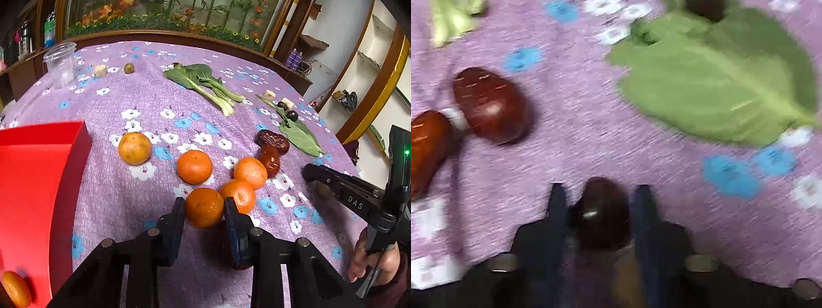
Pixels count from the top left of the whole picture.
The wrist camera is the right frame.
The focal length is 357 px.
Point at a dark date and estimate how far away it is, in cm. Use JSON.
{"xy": [600, 221], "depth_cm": 12.4}
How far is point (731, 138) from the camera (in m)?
0.160
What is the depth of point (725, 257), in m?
0.125
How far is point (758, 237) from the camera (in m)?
0.129
